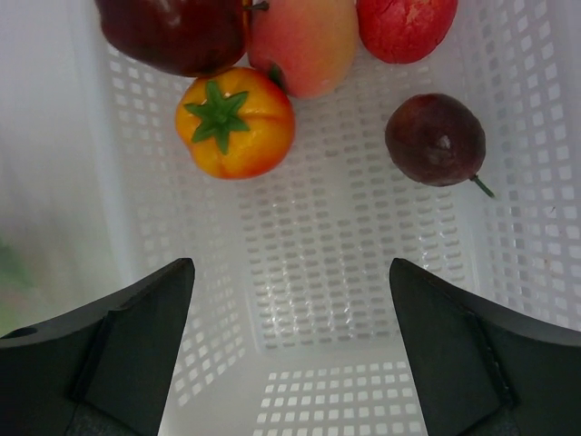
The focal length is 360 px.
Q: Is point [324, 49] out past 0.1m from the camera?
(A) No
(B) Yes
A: (B)
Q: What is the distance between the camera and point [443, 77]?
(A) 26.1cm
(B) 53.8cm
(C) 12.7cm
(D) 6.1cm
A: (A)
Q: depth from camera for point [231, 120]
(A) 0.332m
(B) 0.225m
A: (B)
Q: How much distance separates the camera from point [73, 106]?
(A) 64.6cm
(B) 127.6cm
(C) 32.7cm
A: (C)
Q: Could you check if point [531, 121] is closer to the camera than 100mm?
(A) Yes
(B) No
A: (B)
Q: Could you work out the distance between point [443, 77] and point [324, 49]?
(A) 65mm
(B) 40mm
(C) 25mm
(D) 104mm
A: (D)
